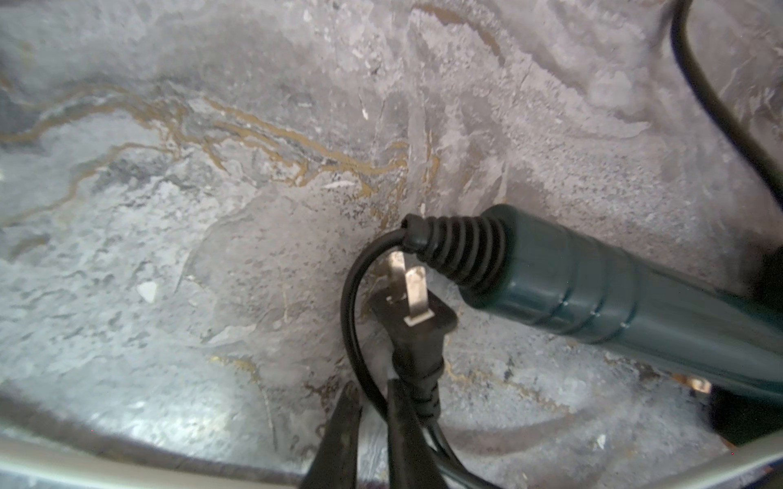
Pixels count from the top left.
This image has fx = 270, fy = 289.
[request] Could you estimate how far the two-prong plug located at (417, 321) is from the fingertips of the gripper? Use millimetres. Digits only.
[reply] 30
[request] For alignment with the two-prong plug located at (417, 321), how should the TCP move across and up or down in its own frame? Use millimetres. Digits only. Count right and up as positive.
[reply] 13, 26
